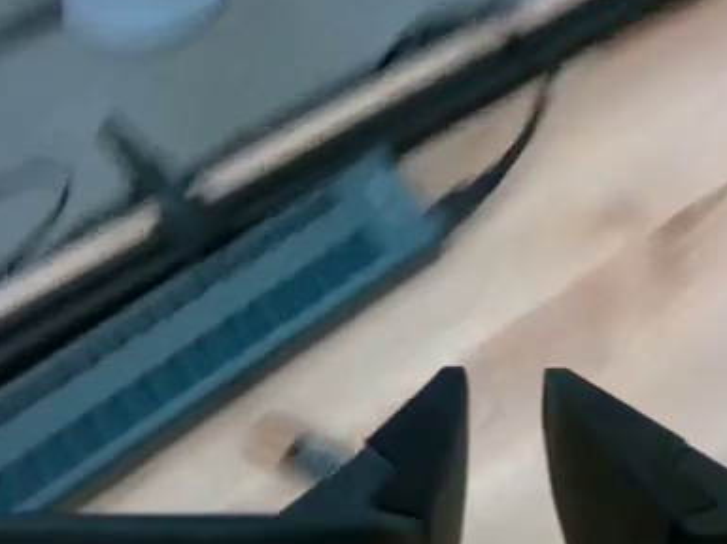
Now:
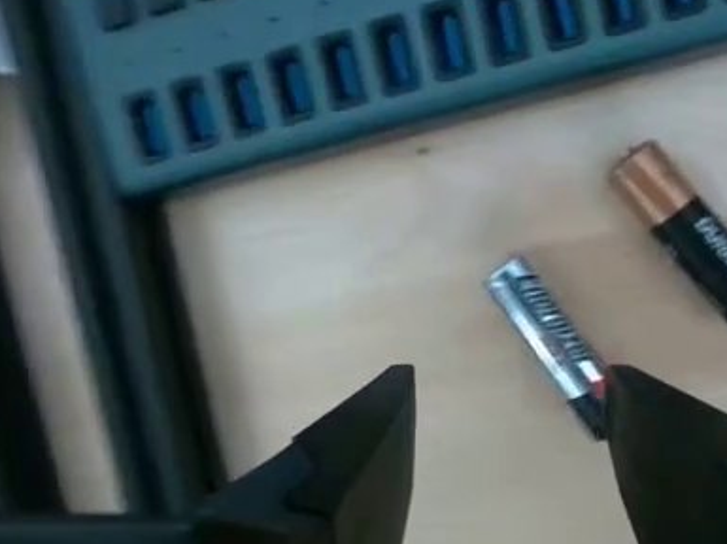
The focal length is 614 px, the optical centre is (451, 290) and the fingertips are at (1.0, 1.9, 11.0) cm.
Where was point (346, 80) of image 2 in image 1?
[68, 455]
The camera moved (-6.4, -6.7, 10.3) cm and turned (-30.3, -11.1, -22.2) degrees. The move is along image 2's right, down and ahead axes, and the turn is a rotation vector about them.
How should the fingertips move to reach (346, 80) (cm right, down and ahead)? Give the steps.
Match in image 1: (68, 455)
Lens distortion: small
Without the rotation = (68, 455) rotated by (30.3, 11.1, 22.2) degrees = (231, -2)
Disparity in x = 231 - 346 = -115 px
Pixels from centre = 231 - 451 = -220 px
Depth = (focal length * move right - pixels from centre * move ahead) / disparity = (614 * (-6.4) - (-220) * 10.3) / (-115) = (-3929.6 - (-2266)) / (-115) = -1663.6 / (-115) = 14.5 cm
Right of the camera = (x - centre x) * depth / focal length = (346 - 451) * 14.5 / 614 = -2.5 cm
Down from the camera = (y - centre y) * depth / focal length = (80 - 290) * 14.5 / 614 = -5.0 cm
From the fingertips = (right, down, depth) - fingertips = (-2.5, -5.0, 14.5) - (1.0, 1.9, 11.0) = (-3.5, -6.9, 3.5) cm
Is that point where the fingertips would close? no
